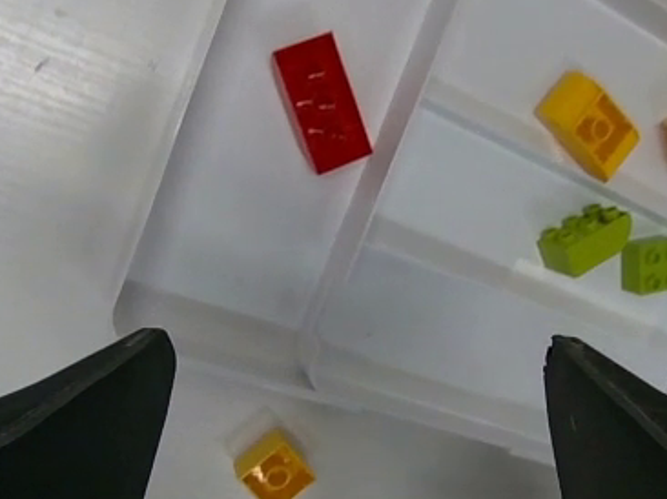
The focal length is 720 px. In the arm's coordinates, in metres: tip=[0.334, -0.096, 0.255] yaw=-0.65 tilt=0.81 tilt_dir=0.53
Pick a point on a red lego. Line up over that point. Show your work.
Red lego: at (308, 66)
Where the gripper would land: (198, 235)
Gap right in the picture ≈ 0.051 m
Gap up in the picture ≈ 0.084 m
Picture right, in the arm's axes = (cos(yaw), sin(yaw)) = (cos(-0.65), sin(-0.65)) = (0.796, -0.605)
Picture up, in the arm's axes = (-sin(yaw), cos(yaw)) = (0.605, 0.796)
Move = gap right · picture right + gap up · picture up = 0.051 · (0.796, -0.605) + 0.084 · (0.605, 0.796) = (0.091, 0.036) m
New position = tip + move = (0.334, -0.096) + (0.091, 0.036) = (0.425, -0.060) m
Distance to move = √(0.091² + 0.036²) = 0.098 m
Lined up before moving (within 0.02 m)? 0.098 ≥ 0.02, so no
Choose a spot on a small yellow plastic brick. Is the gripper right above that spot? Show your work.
Small yellow plastic brick: at (584, 117)
Where the gripper would land: (198, 235)
Gap right in the picture ≈ 0.209 m
Gap up in the picture ≈ 0.064 m
Picture right, in the arm's axes = (cos(yaw), sin(yaw)) = (cos(-0.65), sin(-0.65)) = (0.796, -0.605)
Picture up, in the arm's axes = (-sin(yaw), cos(yaw)) = (0.605, 0.796)
Move = gap right · picture right + gap up · picture up = 0.209 · (0.796, -0.605) + 0.064 · (0.605, 0.796) = (0.205, -0.076) m
New position = tip + move = (0.334, -0.096) + (0.205, -0.076) = (0.539, -0.172) m
Distance to move = √(0.205² + (-0.076)²) = 0.219 m
Lined up (within 0.02 m)? 0.219 ≥ 0.02, so no
